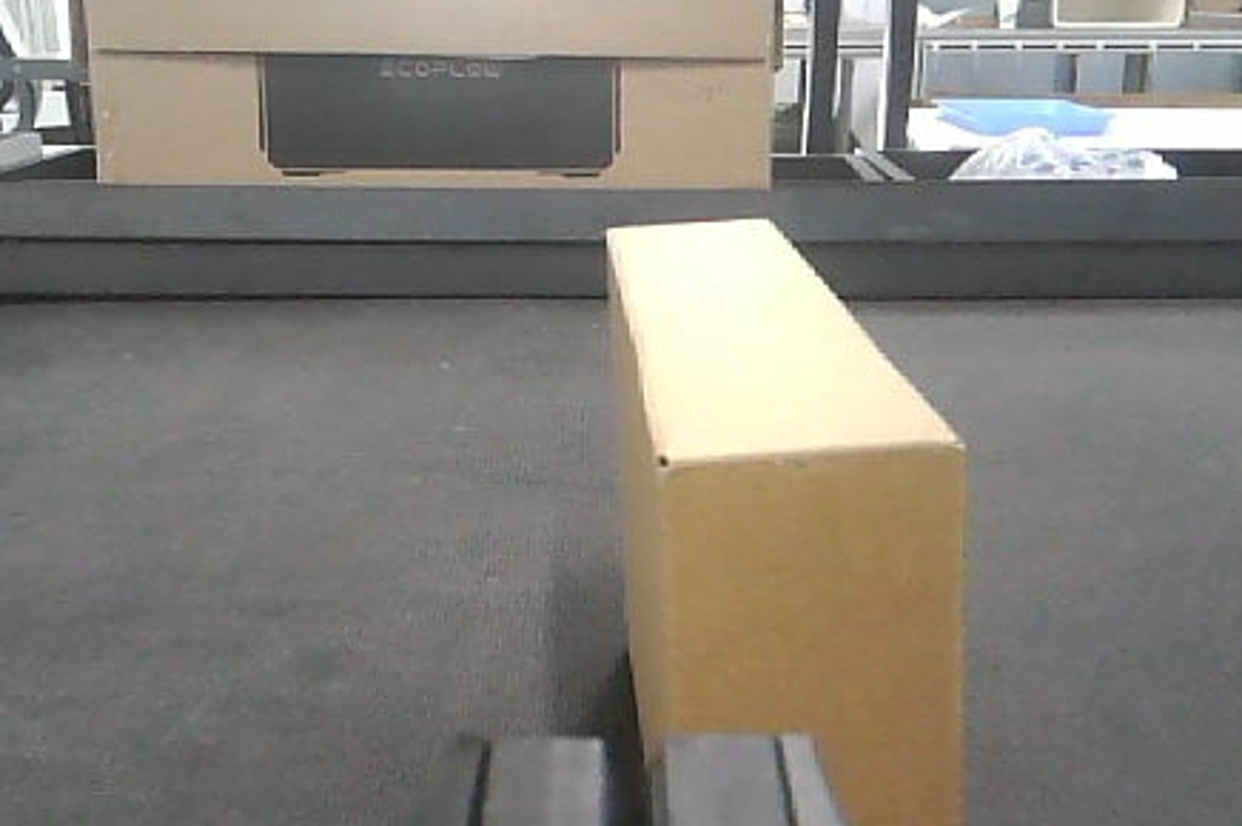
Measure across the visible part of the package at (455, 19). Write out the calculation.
True size: about 47.6 cm
Edge pixels: (87, 15), (776, 24)
Apparent size = sqrt((776 - 87)^2 + (24 - 15)^2) = 689 px
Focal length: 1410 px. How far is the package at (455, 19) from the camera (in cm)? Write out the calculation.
Depth = focal length * true size / apparent size = 1410 * 47.6 / 689 = 97.4 cm
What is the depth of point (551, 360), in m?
0.855
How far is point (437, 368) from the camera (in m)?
0.837
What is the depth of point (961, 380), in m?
0.817
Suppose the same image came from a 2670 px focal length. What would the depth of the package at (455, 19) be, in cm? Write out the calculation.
Depth = focal length * true size / apparent size = 2670 * 47.6 / 689 = 184.5 cm
